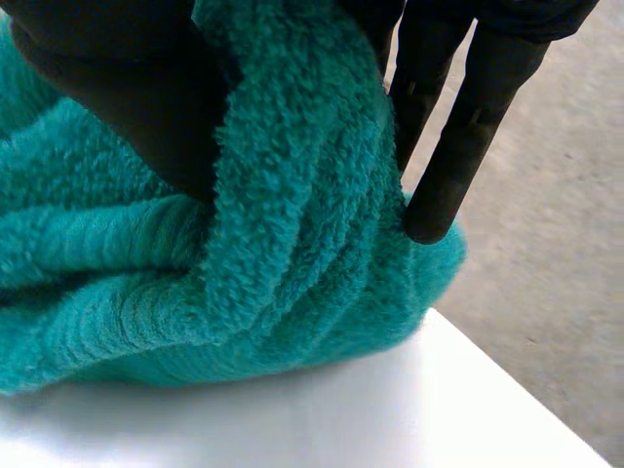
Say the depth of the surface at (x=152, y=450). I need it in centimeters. 12.2 cm.
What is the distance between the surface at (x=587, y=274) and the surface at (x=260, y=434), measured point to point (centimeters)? 63.1 cm.
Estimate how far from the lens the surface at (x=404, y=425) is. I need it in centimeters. 15.6 cm.
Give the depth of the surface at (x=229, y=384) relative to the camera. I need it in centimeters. 16.1 cm.
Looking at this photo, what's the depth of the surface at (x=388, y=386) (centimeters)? 18.1 cm.
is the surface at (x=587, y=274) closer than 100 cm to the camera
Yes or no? Yes.
